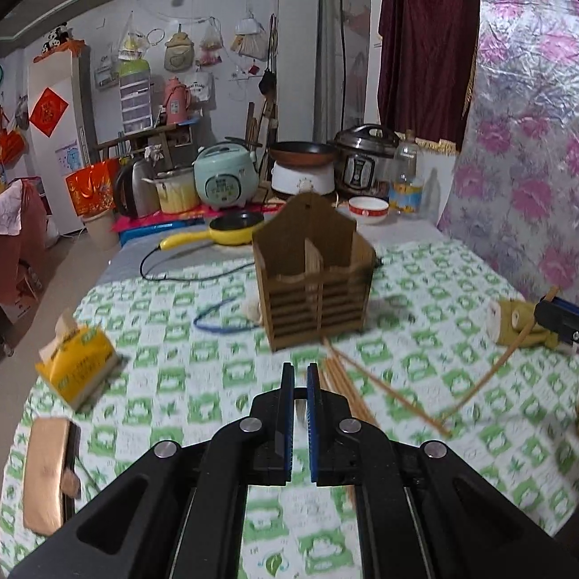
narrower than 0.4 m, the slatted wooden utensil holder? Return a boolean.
True
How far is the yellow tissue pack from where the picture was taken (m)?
0.278 m.
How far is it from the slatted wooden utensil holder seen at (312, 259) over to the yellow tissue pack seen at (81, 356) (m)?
0.339 m.
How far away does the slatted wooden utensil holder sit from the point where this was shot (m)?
0.338 m.
